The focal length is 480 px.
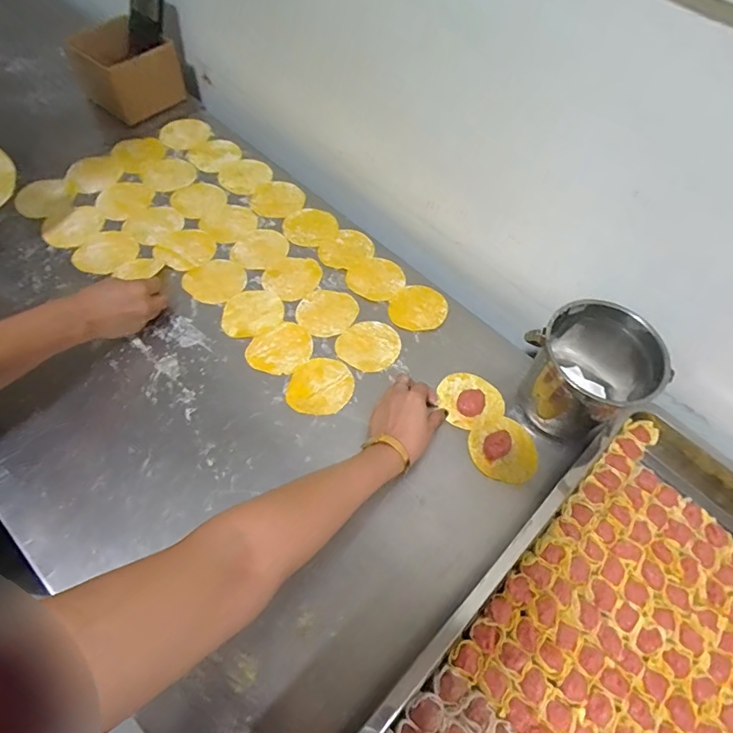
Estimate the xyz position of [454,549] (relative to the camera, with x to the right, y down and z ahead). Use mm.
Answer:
(96, 200, 529)

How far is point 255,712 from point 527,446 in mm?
403

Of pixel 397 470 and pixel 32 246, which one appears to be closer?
pixel 397 470

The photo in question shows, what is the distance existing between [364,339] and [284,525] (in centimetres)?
32.9

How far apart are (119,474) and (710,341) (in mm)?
706

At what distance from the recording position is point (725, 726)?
1.451 feet

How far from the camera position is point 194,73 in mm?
813

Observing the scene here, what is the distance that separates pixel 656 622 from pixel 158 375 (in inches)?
24.18

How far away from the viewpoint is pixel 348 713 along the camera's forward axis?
18.23 inches

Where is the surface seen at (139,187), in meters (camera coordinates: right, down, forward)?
(-0.336, -0.265, 0.715)

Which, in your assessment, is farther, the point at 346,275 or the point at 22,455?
the point at 346,275

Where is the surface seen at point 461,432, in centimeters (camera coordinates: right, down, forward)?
(11.8, 8.1, 59.9)

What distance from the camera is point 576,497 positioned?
0.54 metres

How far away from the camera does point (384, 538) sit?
0.53 meters

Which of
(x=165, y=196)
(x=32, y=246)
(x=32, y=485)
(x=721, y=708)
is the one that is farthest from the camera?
(x=165, y=196)

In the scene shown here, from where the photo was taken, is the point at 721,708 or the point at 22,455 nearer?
the point at 721,708

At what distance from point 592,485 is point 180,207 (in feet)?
2.20

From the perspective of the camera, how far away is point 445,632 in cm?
45.6

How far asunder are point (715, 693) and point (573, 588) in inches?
5.80

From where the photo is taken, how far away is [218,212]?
72.9 cm

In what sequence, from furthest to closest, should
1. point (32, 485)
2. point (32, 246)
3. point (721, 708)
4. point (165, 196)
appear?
1. point (165, 196)
2. point (32, 246)
3. point (32, 485)
4. point (721, 708)

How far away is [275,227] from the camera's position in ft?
2.40

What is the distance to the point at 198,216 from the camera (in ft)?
2.35
